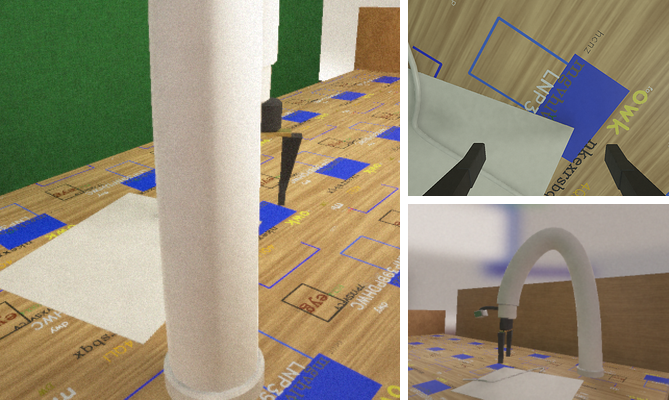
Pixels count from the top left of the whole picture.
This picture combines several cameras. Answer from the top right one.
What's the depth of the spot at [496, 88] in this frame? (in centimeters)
18.8cm.

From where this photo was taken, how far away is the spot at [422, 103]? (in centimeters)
About 19.6cm.

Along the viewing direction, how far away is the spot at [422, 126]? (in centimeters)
Estimated at 20.3cm.

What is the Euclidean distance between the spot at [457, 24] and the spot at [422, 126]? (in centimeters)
Best guess: 10.9cm.

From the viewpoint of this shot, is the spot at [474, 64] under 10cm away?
No.

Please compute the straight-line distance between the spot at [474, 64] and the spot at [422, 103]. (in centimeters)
~6.7cm

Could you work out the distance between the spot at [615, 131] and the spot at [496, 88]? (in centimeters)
About 12.4cm.

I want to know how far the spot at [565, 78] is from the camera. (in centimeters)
Looks like 18.1cm.

